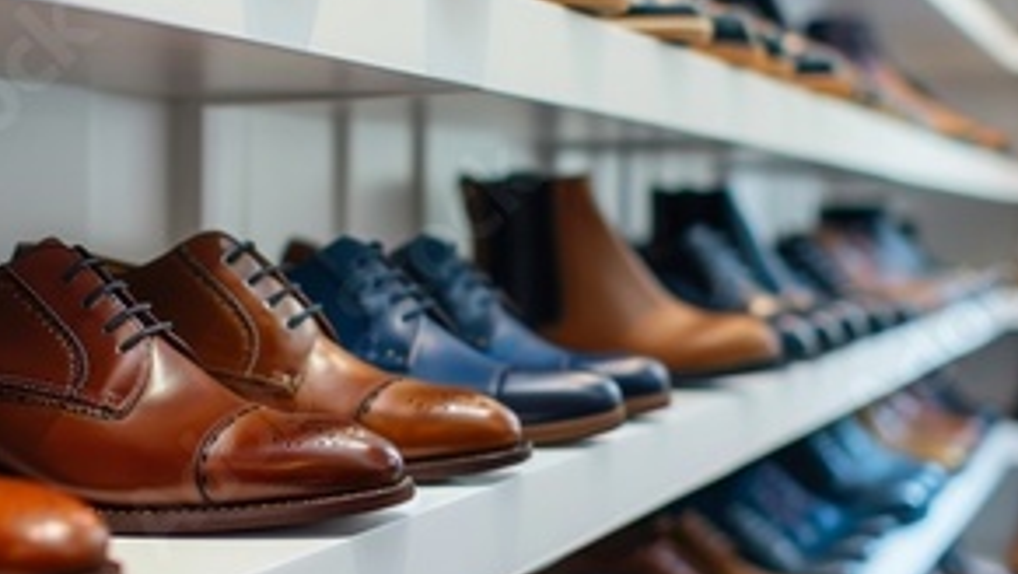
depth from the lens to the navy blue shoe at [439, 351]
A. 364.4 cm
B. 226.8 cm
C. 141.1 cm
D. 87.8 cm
C
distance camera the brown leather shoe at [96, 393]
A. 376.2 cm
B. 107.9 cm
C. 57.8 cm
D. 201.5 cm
B
